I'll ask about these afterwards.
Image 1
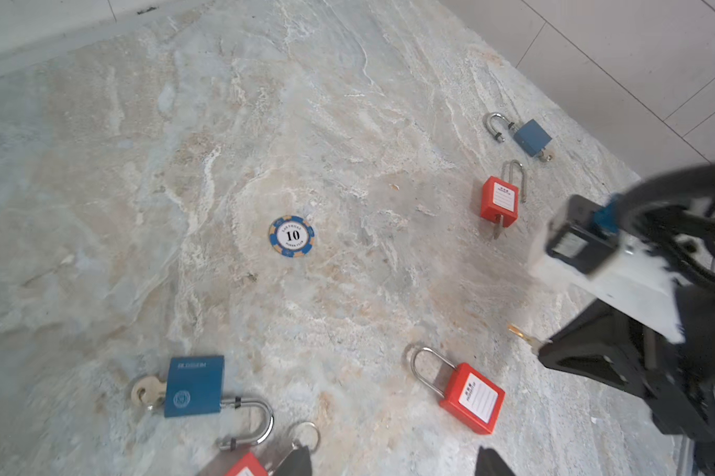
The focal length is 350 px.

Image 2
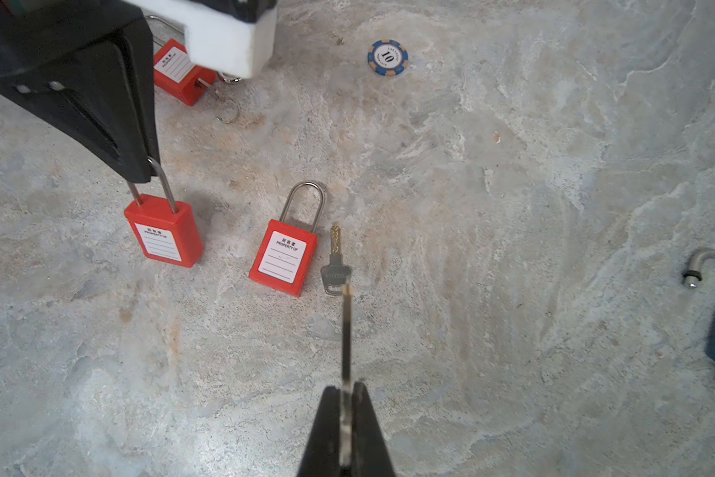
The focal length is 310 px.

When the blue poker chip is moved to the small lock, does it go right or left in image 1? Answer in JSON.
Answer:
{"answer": "right"}
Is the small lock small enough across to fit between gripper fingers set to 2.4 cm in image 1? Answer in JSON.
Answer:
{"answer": false}
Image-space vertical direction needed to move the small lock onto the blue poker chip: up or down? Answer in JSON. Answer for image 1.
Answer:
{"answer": "up"}
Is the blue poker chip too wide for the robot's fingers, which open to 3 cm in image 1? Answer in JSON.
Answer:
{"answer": true}
